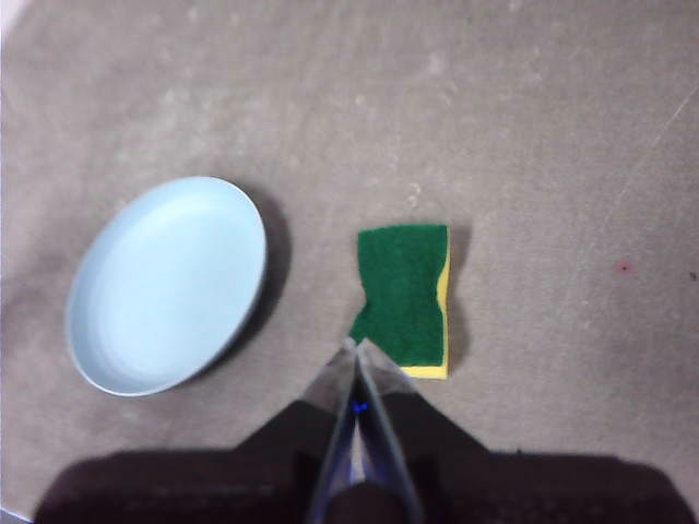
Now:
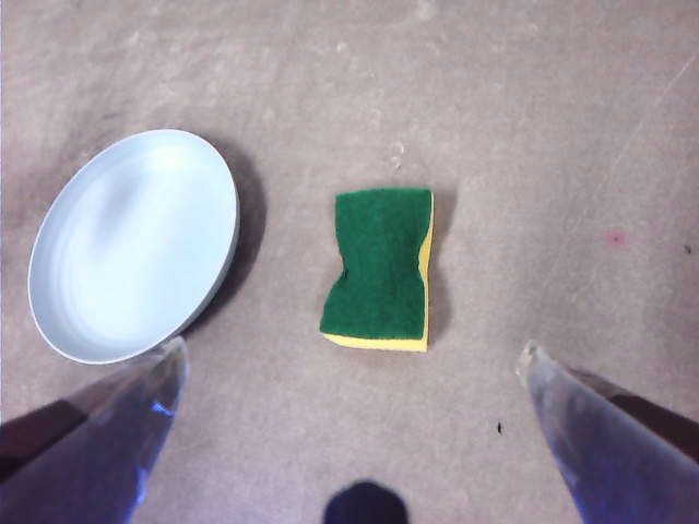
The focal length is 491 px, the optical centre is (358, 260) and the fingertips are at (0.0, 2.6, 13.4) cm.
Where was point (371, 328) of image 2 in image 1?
[394, 355]
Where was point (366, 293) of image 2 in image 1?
[388, 322]
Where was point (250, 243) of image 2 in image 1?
[277, 280]
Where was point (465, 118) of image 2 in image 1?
[477, 160]
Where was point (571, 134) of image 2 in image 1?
[577, 172]
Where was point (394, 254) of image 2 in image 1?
[414, 286]
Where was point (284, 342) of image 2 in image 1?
[310, 372]
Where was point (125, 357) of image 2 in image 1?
[158, 389]
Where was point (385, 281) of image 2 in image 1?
[406, 311]
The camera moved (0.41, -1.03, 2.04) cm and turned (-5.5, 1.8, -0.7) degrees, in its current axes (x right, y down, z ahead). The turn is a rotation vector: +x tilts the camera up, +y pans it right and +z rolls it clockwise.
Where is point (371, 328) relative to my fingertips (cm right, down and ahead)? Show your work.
Match in image 1: (394, 355)
Lens distortion: small
Corrected for the turn = (394, 355) rotated by (5.5, -1.8, 0.7) degrees = (377, 307)
Parallax in y = 307 - 328 = -21 px
Pixels from centre = 307 - 260 = 47 px
Depth = (focal length * move down - pixels from centre * move ahead) / parallax = (491 * (-1.03) - 47 * 2.04) / (-21) = (-505.73 - 95.88) / (-21) = -601.61 / (-21) = 28.6 cm
Right of the camera = (x - centre x) * depth / focal length = (371 - 358) * 28.6 / 491 = 0.8 cm
Down from the camera = (y - centre y) * depth / focal length = (328 - 260) * 28.6 / 491 = 4.0 cm
From the fingertips = (right, down, depth) - fingertips = (0.8, 4.0, 28.6) - (0.0, 2.6, 13.4) = (0.8, 1.4, 15.2) cm
If I closed now, would that point be between the fingertips? no
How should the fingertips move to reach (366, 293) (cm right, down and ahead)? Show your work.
Match in image 1: (388, 322)
Lens distortion: small
Corrected for the turn = (388, 322) rotated by (5.5, -1.8, 0.7) degrees = (372, 275)
Parallax in y = 275 - 293 = -18 px
Pixels from centre = 275 - 260 = 15 px
Depth = (focal length * move down - pixels from centre * move ahead) / parallax = (491 * (-1.03) - 15 * 2.04) / (-18) = (-505.73 - 30.6) / (-18) = -536.33 / (-18) = 29.8 cm
Right of the camera = (x - centre x) * depth / focal length = (366 - 358) * 29.8 / 491 = 0.5 cm
Down from the camera = (y - centre y) * depth / focal length = (293 - 260) * 29.8 / 491 = 2.0 cm
From the fingertips = (right, down, depth) - fingertips = (0.5, 2.0, 29.8) - (0.0, 2.6, 13.4) = (0.5, -0.6, 16.4) cm
If I closed now, would that point be between the fingertips? no
